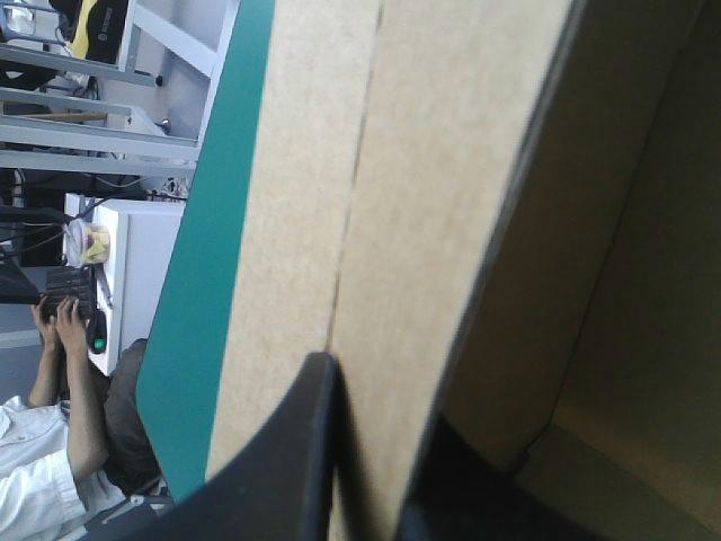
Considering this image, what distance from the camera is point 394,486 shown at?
7.2cm

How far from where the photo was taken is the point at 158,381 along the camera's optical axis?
659 mm

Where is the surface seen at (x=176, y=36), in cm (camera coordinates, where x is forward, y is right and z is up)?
(180.2, -57.7, 66.4)

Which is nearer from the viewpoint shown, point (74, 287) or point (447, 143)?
point (447, 143)

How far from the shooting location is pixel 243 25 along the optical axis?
1.580 feet

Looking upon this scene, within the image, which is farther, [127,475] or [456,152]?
[127,475]

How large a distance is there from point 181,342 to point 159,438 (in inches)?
5.53

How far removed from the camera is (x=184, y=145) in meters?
1.826

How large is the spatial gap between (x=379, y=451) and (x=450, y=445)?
0.010 metres

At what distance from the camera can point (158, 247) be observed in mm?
1710

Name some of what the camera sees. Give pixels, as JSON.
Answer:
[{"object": "box wall", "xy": [305, 169]}]

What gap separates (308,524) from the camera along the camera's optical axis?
0.060 metres

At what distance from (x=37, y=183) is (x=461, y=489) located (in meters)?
2.828

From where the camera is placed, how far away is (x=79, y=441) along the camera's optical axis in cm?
147.8

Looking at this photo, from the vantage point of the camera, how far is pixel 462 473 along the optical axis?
0.238 feet

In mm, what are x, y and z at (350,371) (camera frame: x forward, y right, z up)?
(91, -1, -21)
